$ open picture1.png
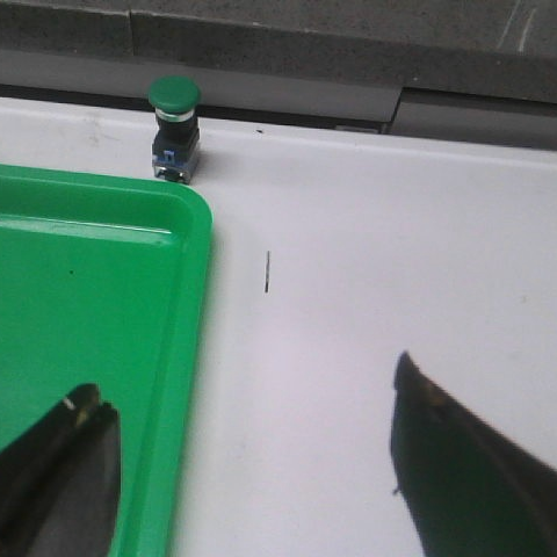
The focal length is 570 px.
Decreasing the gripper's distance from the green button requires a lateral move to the left.
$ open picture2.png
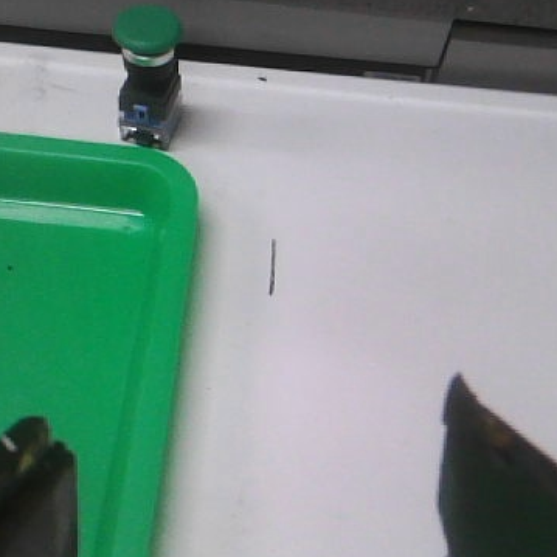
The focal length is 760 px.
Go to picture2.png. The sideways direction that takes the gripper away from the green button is right.
